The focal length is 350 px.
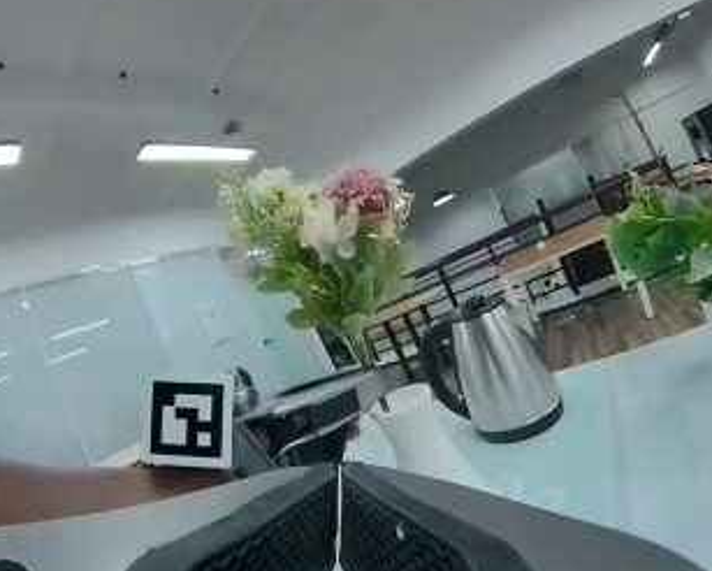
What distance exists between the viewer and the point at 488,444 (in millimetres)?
510

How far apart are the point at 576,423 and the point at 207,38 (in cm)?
371.1

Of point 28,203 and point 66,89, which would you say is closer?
point 66,89

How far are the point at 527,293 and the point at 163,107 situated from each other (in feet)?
13.775

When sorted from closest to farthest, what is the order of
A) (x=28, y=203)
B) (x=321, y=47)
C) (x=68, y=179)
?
(x=28, y=203) < (x=68, y=179) < (x=321, y=47)

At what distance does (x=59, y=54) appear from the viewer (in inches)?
77.57

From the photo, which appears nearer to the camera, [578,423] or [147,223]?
[578,423]

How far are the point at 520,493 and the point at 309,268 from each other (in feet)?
1.206

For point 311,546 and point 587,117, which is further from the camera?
point 587,117

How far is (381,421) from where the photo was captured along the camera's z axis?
0.289 m

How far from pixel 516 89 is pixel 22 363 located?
5162mm

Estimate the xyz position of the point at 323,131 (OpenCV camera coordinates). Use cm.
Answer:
(-38.8, -192.0, 415.2)

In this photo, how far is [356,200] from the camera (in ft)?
0.880

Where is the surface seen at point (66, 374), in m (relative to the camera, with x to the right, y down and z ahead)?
(-2.481, 0.754, 2.404)

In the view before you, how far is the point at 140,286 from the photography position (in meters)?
3.275

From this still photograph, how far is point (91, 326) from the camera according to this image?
2.751 metres

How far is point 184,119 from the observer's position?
3329mm

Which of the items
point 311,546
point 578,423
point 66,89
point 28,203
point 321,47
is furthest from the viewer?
point 321,47

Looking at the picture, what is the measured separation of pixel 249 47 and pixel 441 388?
3690 mm

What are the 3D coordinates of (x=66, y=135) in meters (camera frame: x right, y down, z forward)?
(-2.684, -1.435, 2.552)

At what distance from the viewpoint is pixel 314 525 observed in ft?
0.288

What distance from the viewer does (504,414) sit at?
1.623 ft

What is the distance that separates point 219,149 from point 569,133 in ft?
13.528
